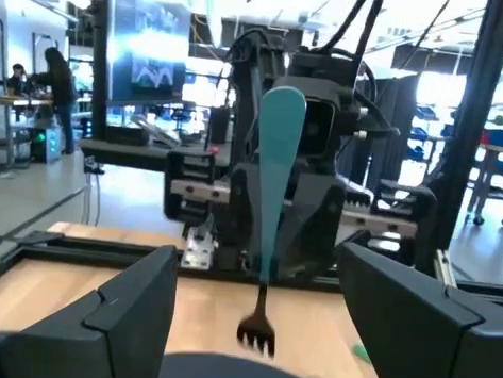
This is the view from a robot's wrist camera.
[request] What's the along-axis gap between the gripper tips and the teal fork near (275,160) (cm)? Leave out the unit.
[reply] 4.6
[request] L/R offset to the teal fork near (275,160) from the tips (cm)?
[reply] 1.2 to the right
